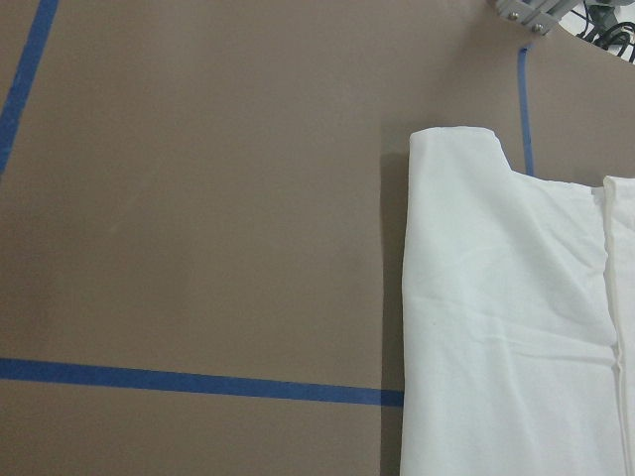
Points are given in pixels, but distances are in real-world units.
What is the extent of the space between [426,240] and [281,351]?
5.05 inches

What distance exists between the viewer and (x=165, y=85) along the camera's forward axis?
299mm

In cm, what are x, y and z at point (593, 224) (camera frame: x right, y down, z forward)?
(25.1, -1.5, 41.9)

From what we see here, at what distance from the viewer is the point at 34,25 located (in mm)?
276

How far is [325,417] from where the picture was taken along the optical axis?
0.917ft

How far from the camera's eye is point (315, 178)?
0.325 meters

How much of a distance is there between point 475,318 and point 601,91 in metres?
0.340

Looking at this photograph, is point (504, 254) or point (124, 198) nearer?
point (124, 198)

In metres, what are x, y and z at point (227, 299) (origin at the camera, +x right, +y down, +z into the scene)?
(-0.054, 0.035, 0.276)

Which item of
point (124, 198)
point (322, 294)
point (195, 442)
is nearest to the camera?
point (195, 442)

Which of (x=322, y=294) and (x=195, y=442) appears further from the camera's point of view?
(x=322, y=294)

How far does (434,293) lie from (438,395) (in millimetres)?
67

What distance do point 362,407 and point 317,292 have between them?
0.255 ft

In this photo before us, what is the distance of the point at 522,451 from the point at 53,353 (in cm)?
29.9

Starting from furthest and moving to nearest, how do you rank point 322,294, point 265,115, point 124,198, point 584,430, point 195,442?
point 584,430 → point 265,115 → point 322,294 → point 124,198 → point 195,442

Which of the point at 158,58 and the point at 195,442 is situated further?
the point at 158,58

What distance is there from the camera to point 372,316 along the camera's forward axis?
12.27 inches

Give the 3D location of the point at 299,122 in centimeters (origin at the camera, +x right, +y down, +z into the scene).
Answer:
(-1.4, -8.5, 33.2)

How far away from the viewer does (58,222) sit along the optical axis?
0.252 m

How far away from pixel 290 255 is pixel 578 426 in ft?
0.839

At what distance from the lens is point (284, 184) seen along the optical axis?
31.3cm

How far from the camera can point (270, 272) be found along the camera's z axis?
29.2cm

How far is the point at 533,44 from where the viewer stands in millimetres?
472
